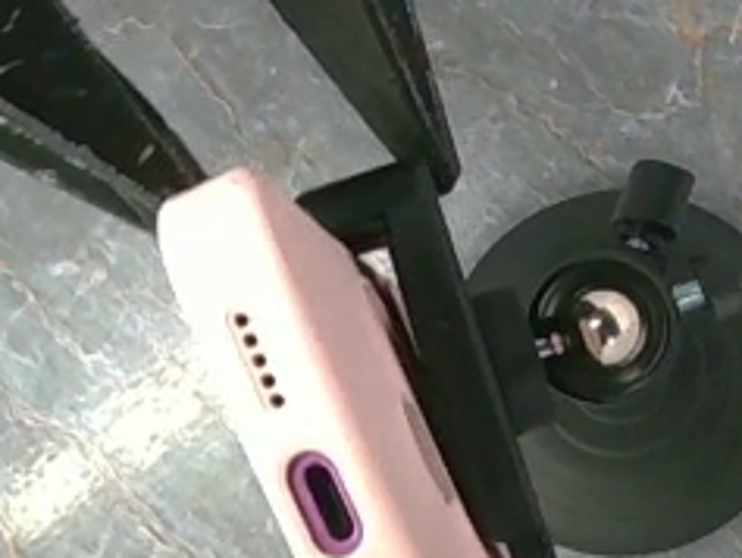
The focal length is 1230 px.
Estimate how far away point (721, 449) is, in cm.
37.9
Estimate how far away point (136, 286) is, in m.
0.404
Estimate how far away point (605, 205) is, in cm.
38.0
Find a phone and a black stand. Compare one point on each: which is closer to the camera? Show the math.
Phone: at (286, 315), depth ≈ 12.4 cm
Black stand: at (684, 424), depth ≈ 37.9 cm
Depths: 12.4 < 37.9
Closer to the camera: phone
